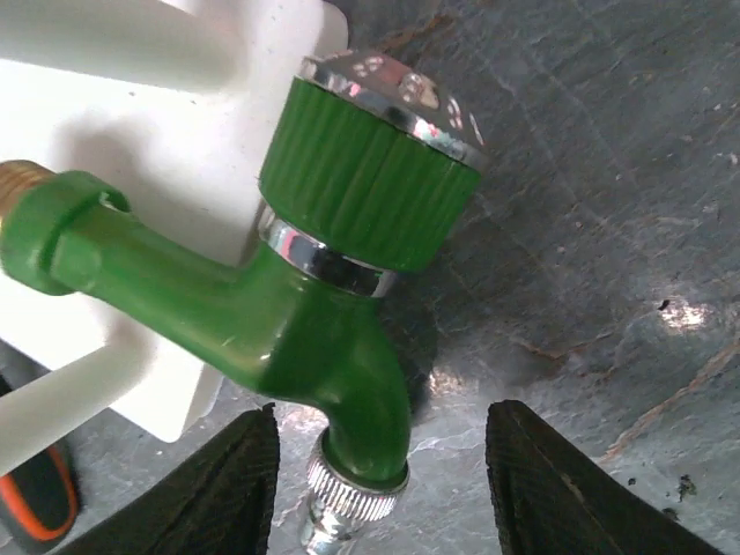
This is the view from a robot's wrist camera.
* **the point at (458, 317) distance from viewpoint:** 0.109 metres
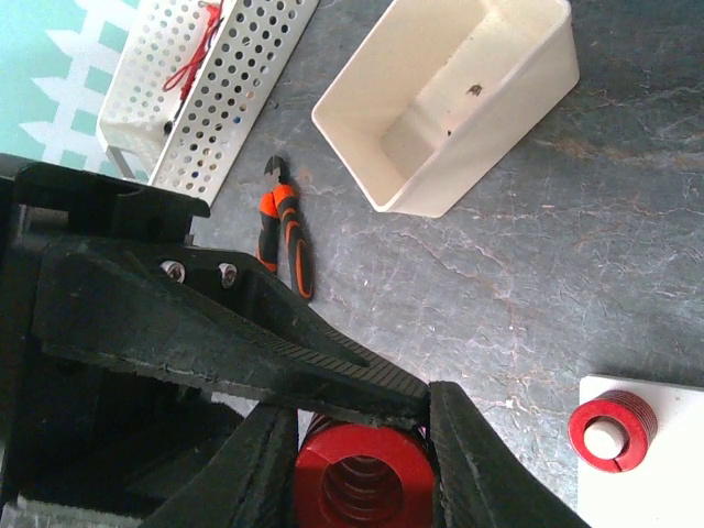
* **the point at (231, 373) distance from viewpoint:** 0.081 metres
